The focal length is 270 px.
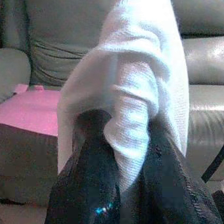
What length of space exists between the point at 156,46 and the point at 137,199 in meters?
0.041

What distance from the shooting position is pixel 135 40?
0.071 meters

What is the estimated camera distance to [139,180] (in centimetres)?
6.4

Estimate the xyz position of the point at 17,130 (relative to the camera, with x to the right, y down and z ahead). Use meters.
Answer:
(-0.298, 0.058, 0.820)

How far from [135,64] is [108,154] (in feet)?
0.081

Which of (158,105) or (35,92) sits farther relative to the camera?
(35,92)

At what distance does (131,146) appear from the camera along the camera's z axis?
63 millimetres

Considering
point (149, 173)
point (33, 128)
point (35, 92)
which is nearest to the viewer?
point (149, 173)

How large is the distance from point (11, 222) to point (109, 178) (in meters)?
1.083

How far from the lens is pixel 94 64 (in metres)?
0.078

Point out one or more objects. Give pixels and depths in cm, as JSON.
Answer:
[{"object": "white knit", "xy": [132, 73], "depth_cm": 6.9}]

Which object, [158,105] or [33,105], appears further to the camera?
[33,105]

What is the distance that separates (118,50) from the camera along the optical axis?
2.81 inches

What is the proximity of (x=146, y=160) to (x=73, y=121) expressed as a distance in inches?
1.46

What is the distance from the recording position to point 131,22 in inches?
2.89

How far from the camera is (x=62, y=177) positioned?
0.201 ft

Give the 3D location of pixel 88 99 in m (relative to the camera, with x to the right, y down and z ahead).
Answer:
(-0.007, -0.004, 0.084)

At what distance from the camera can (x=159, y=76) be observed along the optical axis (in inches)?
2.92
